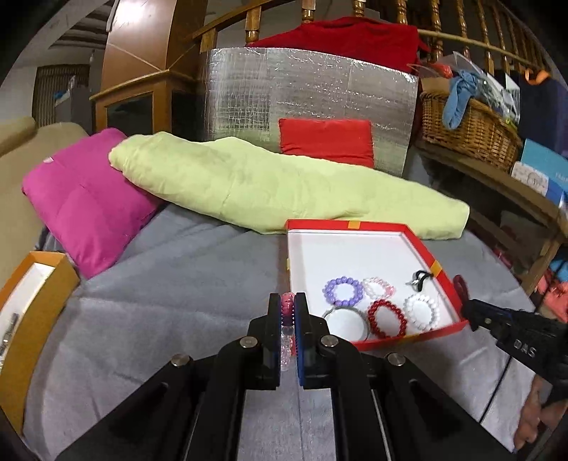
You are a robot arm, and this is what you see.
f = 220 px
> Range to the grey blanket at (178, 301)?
26.7cm.
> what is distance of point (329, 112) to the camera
83.5cm.
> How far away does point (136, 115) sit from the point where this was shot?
63.4cm.
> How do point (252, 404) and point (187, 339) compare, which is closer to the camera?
Point (252, 404).
